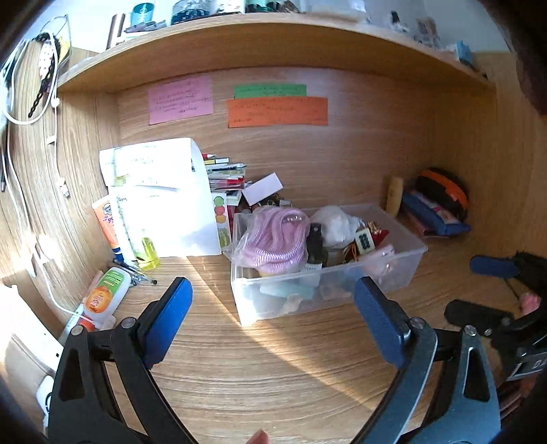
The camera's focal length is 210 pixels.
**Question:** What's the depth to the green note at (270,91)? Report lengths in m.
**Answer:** Maybe 0.367 metres.

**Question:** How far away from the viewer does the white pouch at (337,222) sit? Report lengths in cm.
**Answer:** Estimated at 25.5 centimetres.

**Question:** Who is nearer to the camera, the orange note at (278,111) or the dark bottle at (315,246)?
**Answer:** The nearer one is the dark bottle.

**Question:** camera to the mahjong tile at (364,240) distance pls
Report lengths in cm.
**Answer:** It's roughly 28.5 centimetres from the lens.

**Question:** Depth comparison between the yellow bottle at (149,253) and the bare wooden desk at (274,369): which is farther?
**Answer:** It would be the yellow bottle.

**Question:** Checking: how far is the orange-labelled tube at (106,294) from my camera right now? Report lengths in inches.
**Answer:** About 9.2 inches from the camera.

